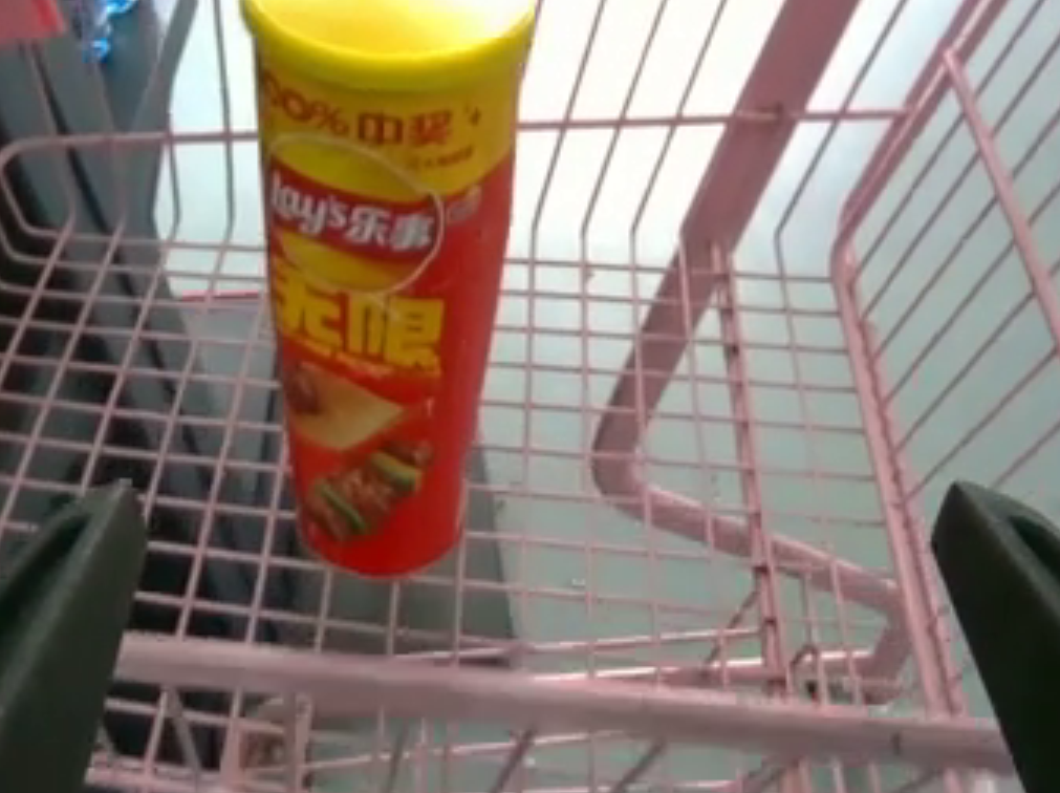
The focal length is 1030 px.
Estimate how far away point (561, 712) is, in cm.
20.4
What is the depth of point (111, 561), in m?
0.114
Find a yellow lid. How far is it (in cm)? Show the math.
Pixel: (379, 36)
Edge pixels: (256, 37), (526, 37)
Apparent size = 526 - 256 = 270 px
Physical size: about 5.8 cm
Distance from the camera = focal length * physical size / apparent size = 1030 * 5.8 / 270 = 22.1 cm
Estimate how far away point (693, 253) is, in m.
0.546
